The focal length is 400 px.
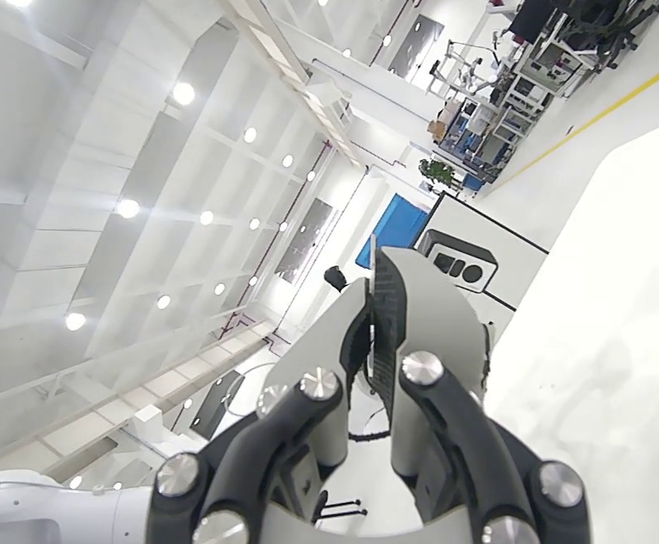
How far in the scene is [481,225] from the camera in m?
2.484

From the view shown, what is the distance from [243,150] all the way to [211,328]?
2.834 metres

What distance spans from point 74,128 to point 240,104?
6.540 feet

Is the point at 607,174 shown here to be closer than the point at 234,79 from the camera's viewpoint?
Yes

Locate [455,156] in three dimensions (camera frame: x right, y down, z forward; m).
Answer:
(1.988, -1.794, 5.985)

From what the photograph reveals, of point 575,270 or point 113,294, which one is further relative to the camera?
point 113,294

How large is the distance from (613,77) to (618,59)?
35.0cm

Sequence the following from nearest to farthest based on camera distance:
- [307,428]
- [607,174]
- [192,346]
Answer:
[307,428]
[607,174]
[192,346]

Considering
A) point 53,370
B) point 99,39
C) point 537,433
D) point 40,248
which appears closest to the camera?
point 537,433

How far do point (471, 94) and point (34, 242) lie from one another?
5.778 m

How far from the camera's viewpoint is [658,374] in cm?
25.8

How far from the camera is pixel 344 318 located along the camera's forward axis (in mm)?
109

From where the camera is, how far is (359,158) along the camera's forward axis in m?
6.263

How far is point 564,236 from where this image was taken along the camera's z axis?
0.570m

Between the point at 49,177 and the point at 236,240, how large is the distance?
9.654 ft

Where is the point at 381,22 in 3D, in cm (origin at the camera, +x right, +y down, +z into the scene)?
(82.6, -387.4, 597.4)

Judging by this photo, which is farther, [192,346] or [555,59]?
[192,346]

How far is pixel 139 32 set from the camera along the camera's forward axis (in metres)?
2.937

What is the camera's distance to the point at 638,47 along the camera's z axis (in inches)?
122.44

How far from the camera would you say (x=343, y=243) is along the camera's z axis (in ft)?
20.628

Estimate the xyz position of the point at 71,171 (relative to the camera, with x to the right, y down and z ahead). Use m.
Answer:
(-2.002, -0.784, 3.064)

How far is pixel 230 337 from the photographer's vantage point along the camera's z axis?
6339 mm

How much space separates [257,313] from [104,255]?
9.449 ft
